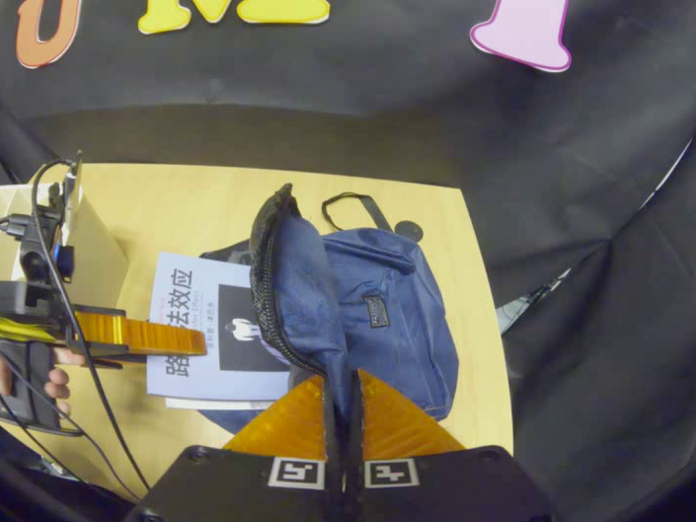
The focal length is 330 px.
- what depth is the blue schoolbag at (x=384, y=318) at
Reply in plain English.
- Looks like 16.5 in.
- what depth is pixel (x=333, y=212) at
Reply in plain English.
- Looks like 23.8 in.
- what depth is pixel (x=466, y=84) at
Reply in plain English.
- Looks like 16.7 in.
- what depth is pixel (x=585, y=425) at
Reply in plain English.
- Looks like 23.3 in.
